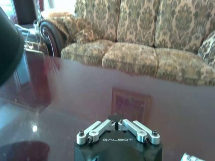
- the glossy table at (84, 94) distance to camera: 53.5 cm
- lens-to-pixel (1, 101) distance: 46.8 cm
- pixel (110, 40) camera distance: 165.8 cm
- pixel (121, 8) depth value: 156.9 cm
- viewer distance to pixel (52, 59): 85.3 cm
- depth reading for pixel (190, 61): 108.5 cm
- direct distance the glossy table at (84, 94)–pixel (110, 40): 124.3 cm
